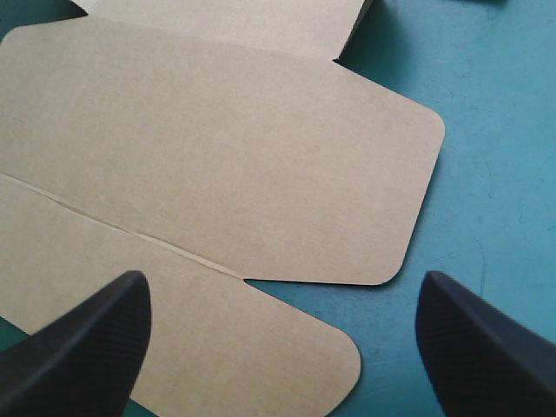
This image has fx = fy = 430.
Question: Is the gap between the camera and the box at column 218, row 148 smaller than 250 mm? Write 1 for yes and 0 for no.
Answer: 0

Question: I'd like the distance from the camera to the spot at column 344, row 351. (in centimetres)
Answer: 25.8 cm.

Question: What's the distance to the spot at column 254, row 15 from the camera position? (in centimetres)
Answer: 39.7 cm.

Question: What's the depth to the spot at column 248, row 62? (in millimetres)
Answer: 373 mm.

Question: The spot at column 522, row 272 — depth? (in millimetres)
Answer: 252 mm.

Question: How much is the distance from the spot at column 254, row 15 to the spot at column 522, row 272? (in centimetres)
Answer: 30.2 cm.

